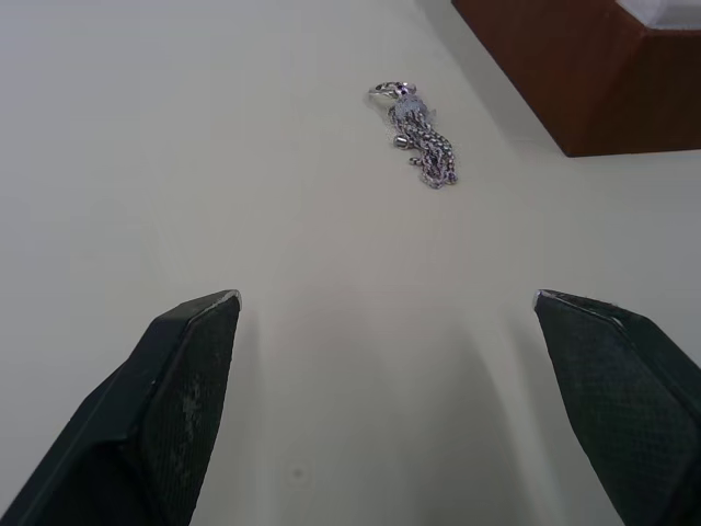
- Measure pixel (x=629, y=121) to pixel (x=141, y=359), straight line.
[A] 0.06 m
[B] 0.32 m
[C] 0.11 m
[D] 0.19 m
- D
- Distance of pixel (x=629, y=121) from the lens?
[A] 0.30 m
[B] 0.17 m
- B
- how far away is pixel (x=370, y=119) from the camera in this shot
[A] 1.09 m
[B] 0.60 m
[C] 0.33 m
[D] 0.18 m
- D
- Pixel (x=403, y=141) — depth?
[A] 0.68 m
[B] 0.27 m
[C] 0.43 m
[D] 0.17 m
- D
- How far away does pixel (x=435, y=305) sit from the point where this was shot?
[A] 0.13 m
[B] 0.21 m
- A
